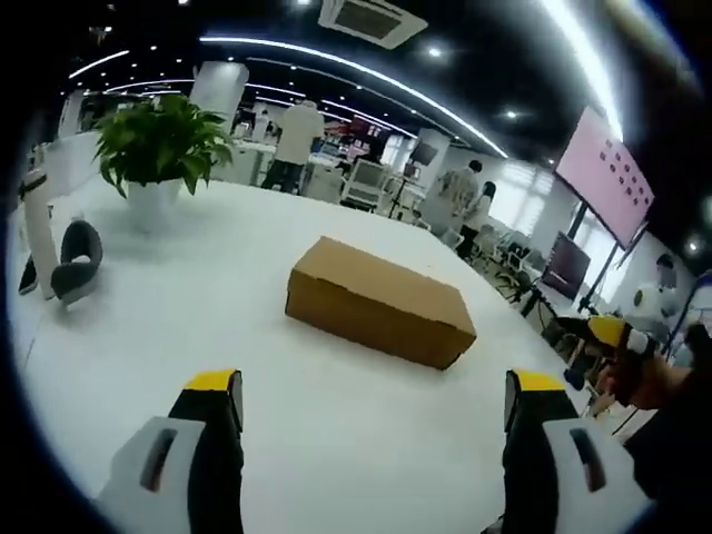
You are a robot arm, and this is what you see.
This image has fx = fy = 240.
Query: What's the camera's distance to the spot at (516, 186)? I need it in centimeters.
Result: 436.0 centimeters
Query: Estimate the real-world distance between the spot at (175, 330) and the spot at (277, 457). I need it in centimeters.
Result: 21.2 centimeters
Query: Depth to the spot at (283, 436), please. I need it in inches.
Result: 7.5 inches
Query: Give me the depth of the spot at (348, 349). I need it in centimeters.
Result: 34.7 centimeters
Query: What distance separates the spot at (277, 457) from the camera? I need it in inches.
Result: 6.6 inches
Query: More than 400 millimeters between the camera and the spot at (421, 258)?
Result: yes
